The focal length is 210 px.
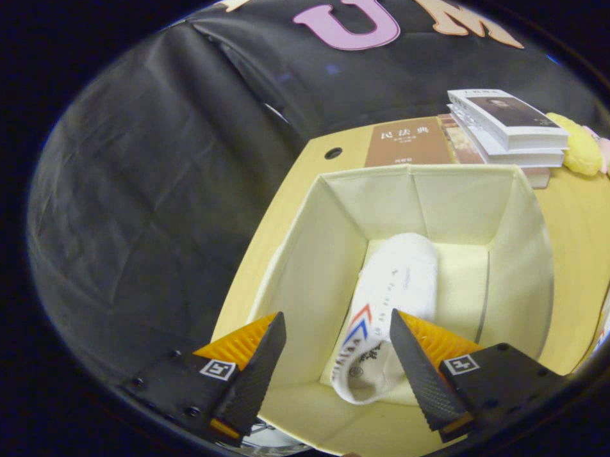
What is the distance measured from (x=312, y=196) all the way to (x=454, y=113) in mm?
428

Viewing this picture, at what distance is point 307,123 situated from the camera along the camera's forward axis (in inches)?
28.80

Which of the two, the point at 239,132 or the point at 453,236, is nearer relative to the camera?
the point at 453,236

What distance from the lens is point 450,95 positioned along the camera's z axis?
12.22 inches

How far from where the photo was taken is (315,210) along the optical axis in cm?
21.2

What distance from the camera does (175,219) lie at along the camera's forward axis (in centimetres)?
57.9

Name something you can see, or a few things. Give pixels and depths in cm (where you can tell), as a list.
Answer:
- brown book [408, 144]: 36.2 cm
- cream fabric storage box [321, 253]: 21.9 cm
- wooden table [584, 240]
- yellow plush toy [591, 152]

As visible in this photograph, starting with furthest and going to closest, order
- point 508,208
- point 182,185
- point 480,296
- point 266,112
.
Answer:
point 266,112, point 182,185, point 480,296, point 508,208

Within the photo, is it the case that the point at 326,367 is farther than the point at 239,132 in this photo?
No

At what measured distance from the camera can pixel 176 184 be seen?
0.565m

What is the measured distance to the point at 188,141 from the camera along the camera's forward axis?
1.823 feet

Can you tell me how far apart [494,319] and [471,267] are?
8.9 centimetres

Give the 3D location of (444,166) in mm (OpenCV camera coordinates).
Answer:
(110, -60, 136)

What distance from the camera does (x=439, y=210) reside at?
18.6 cm

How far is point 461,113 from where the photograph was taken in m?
0.290

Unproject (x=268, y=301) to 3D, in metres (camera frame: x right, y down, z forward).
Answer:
(-0.032, 0.068, 0.163)

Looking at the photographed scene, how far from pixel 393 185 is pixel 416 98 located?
0.591m

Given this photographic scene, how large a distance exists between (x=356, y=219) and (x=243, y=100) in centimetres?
71.2
